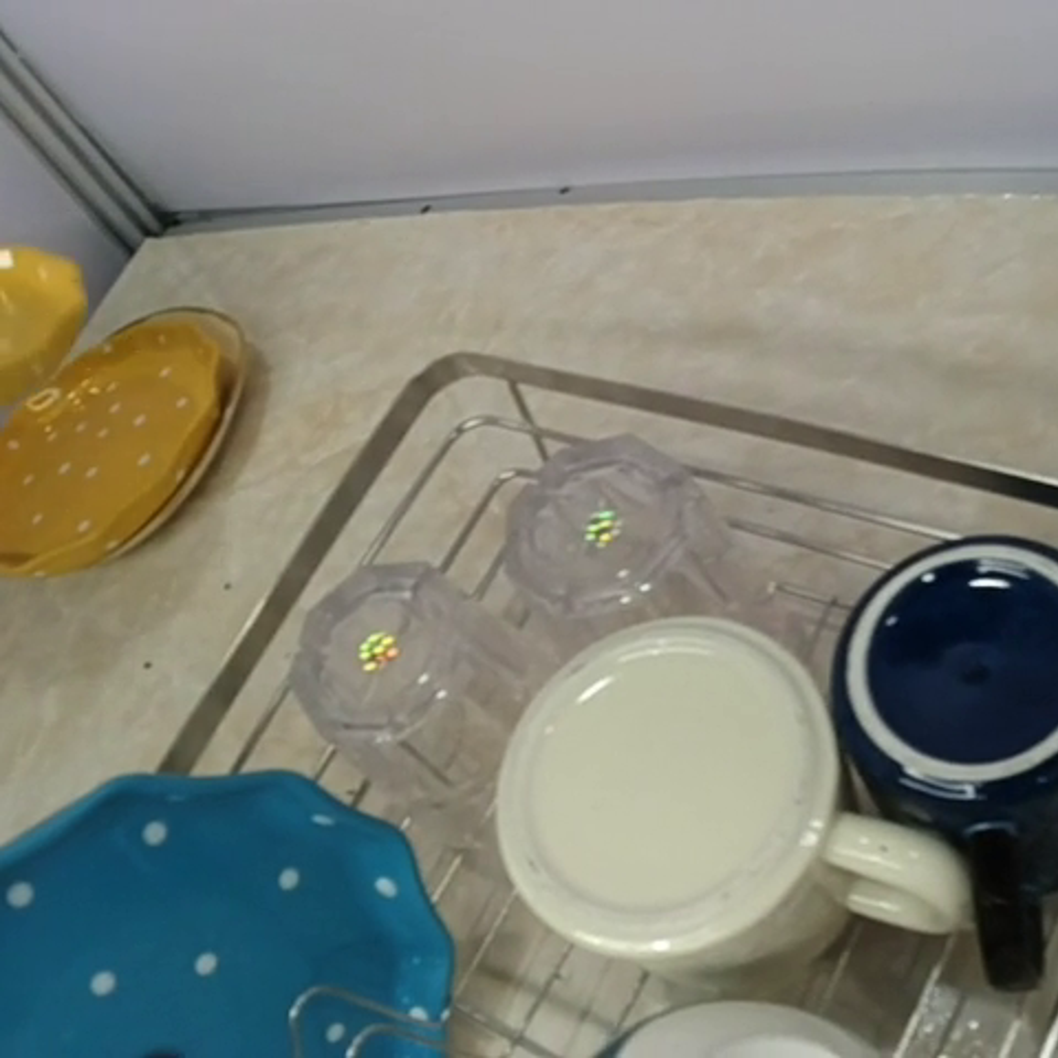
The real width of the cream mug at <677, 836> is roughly 0.087 m.
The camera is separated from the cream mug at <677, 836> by 0.297 m.
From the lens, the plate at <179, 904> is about 0.312 m away.
